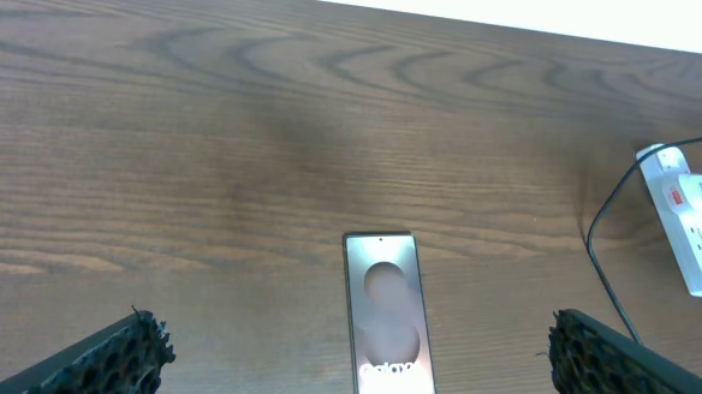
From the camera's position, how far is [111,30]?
1.379 ft

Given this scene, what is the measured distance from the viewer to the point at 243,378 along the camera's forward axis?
33.6 cm

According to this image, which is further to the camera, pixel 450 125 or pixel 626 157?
pixel 626 157

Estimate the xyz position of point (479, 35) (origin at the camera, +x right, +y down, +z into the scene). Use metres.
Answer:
(0.186, -0.235, 0.567)

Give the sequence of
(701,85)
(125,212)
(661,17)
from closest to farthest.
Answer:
1. (125,212)
2. (661,17)
3. (701,85)

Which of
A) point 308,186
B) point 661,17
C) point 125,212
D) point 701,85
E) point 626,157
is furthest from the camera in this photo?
point 701,85

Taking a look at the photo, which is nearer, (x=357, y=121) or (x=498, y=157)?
(x=357, y=121)

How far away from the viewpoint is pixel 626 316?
456 millimetres

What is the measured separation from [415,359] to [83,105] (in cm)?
41.0

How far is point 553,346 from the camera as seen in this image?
0.10 meters

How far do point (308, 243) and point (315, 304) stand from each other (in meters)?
0.06

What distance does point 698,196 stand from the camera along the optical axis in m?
0.48

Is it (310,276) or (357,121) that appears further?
(357,121)

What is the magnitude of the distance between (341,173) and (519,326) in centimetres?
25.3

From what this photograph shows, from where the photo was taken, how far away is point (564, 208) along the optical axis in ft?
1.61

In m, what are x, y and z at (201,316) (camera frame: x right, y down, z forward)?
(-0.133, 0.106, 0.345)

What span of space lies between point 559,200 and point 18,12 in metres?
0.65

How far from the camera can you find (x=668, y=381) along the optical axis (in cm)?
6.4

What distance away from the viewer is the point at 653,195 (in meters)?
0.53

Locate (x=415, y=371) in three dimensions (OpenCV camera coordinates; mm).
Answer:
(60, 164, 366)

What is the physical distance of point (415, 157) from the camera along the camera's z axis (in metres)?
0.46

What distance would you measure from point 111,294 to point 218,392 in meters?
0.12

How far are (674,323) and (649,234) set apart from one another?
0.11 meters
